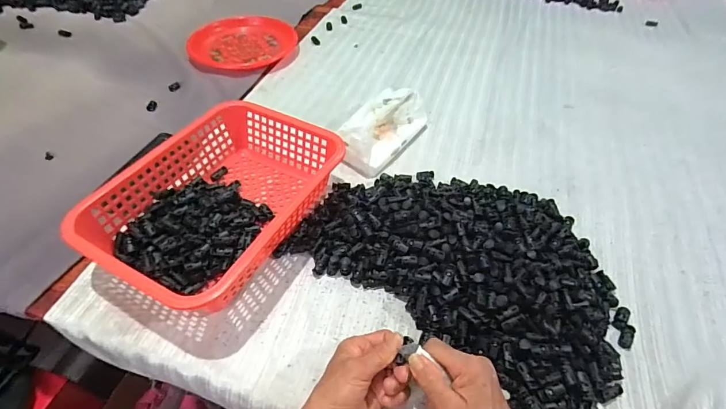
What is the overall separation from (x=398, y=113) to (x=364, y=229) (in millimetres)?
237

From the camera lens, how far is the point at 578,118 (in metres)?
0.710

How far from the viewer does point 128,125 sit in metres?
0.663

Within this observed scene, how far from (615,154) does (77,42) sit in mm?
1052

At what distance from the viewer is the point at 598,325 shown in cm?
42.1

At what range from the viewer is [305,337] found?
0.434 meters

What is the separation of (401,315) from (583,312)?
19.6 centimetres

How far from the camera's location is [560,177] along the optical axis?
1.999ft

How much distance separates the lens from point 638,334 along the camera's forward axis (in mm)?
451

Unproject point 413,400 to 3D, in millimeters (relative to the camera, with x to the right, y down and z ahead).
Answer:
(50, 196, 396)

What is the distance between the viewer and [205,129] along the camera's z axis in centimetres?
56.2

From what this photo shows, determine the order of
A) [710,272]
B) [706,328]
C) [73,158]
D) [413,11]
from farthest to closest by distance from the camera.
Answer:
[413,11] → [73,158] → [710,272] → [706,328]

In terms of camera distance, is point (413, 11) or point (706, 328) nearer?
point (706, 328)

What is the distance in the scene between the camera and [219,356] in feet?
1.367

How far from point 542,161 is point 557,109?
0.494 feet

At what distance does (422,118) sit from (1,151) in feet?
2.130

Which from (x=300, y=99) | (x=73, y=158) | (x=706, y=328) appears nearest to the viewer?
(x=706, y=328)

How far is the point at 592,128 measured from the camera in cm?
69.7

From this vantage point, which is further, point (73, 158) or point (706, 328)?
point (73, 158)

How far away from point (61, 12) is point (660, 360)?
50.18 inches

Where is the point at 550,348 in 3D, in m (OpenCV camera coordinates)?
(0.195, 0.149, 0.410)

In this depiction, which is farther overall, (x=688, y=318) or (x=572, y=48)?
(x=572, y=48)

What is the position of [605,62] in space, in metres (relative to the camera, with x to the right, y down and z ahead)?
(0.509, -0.298, 0.831)
